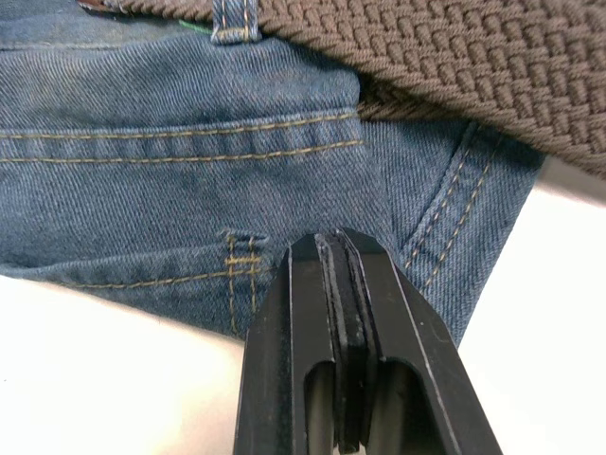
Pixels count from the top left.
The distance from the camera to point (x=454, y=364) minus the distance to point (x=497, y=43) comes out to -34 mm.
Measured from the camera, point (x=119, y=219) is 107 mm away.
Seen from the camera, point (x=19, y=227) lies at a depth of 111 mm.
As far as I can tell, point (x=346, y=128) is 97 mm from the camera.
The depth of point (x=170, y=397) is 97 mm.
